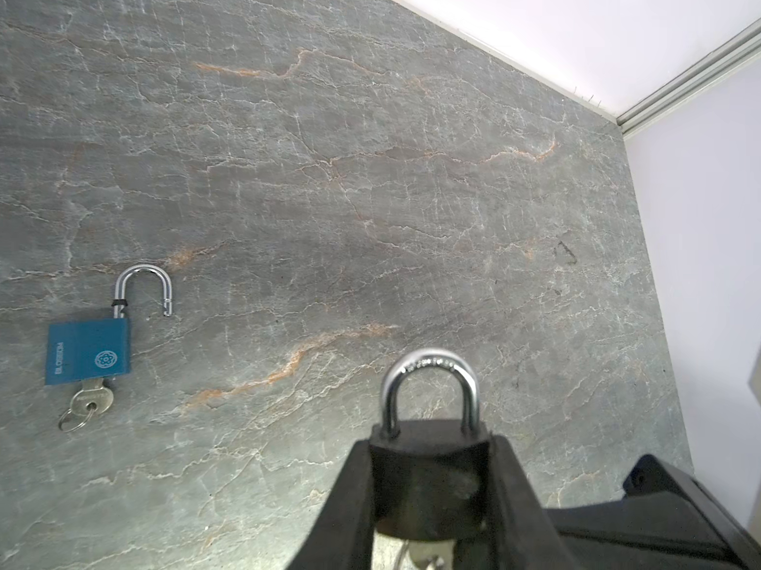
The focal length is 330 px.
Prompt: If the black padlock at 428,455 were spun around to face directly toward the blue padlock at 90,347, which side of the picture would it be facing, right or left?
Response: left

Prompt: In the picture, if the silver shackle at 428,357 slid a little to the right, would the sideways gap between the silver shackle and the blue padlock at 90,347 widen?
Response: yes

Prompt: Turn the image a quarter turn counterclockwise. Which of the silver shackle or the black padlock at 428,455 would then be further right?
Response: the black padlock

Prompt: Using a depth slice that isolates whichever of the silver shackle and the blue padlock at 90,347 is nearer, would the slice exclude the blue padlock at 90,347?
Response: yes

